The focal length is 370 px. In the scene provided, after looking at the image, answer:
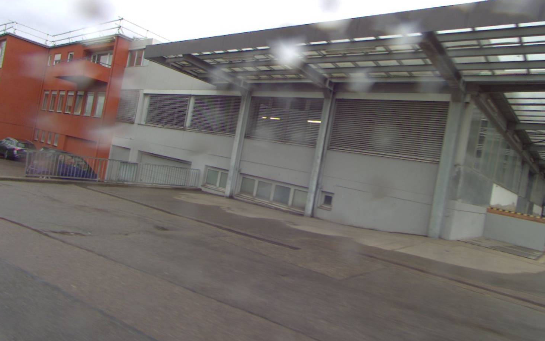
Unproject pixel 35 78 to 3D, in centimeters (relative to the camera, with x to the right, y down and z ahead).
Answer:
(-2063, -772, 3262)

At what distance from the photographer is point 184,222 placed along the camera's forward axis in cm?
851

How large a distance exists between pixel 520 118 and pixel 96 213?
623 inches

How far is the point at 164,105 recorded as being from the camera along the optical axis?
2427cm

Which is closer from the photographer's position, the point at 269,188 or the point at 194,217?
the point at 194,217

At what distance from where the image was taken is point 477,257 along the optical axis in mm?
8910

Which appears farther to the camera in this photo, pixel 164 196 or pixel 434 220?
pixel 164 196

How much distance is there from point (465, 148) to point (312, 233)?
558 cm

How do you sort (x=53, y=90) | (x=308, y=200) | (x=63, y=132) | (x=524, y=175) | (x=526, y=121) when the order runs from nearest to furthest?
1. (x=308, y=200)
2. (x=526, y=121)
3. (x=524, y=175)
4. (x=63, y=132)
5. (x=53, y=90)

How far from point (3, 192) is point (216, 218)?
5345 mm

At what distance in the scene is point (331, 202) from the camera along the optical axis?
44.9ft

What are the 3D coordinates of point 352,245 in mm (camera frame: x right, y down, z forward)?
(1890, 1696, 8591)

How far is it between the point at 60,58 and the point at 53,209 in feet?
92.8

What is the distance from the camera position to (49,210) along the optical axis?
7785 millimetres

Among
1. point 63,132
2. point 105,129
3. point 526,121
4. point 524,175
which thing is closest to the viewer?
point 526,121

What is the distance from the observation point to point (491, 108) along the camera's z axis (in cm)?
1222

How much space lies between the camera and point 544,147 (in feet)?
60.4

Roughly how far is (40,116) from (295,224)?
30433 mm

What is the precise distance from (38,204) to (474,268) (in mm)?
9663

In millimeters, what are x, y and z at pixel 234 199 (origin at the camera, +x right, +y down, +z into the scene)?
(-1727, 1276, 16646)

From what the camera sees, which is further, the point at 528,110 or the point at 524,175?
the point at 524,175

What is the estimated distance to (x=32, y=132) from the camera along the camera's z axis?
33.0 m

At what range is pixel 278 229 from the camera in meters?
9.58
